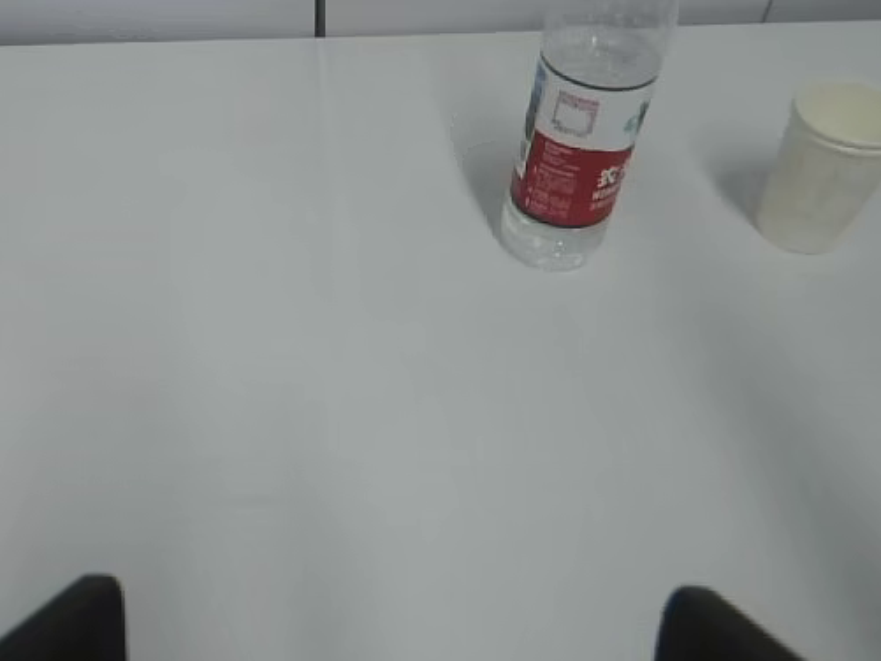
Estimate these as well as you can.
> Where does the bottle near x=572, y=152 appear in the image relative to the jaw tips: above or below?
above
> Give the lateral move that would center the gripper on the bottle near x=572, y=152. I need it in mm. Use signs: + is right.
92
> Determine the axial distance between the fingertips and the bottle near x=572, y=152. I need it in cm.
35.7
